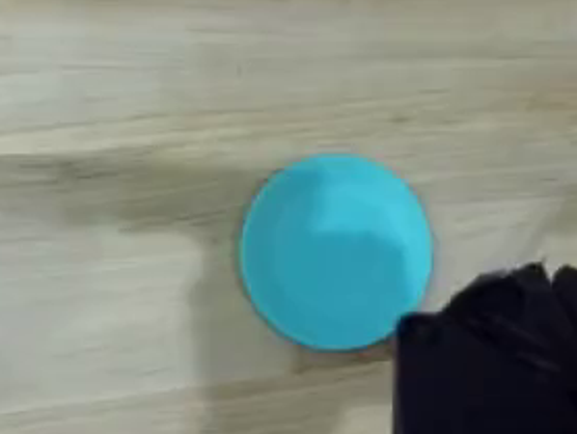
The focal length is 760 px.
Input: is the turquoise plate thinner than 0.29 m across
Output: Yes
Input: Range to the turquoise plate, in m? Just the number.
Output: 0.450
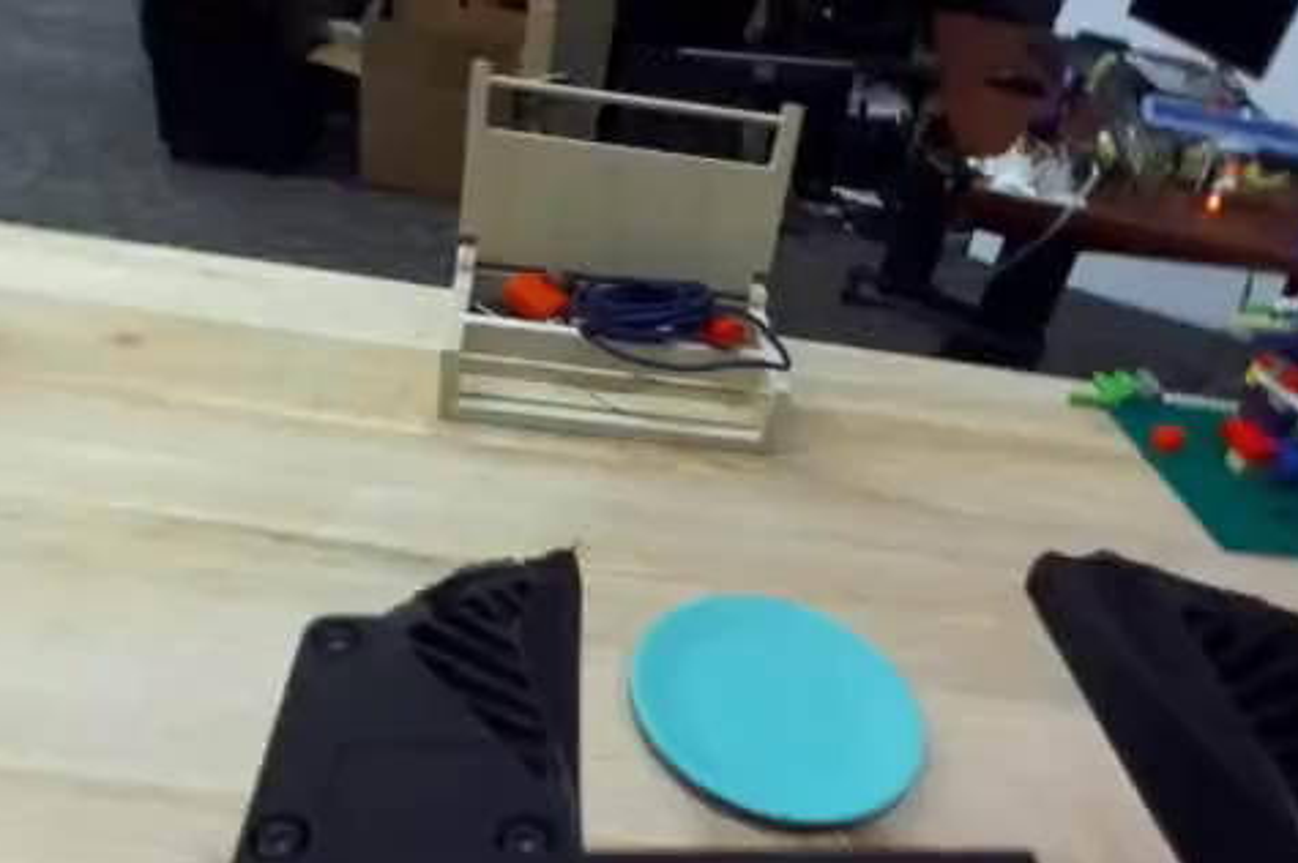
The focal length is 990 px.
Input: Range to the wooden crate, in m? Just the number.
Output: 0.592
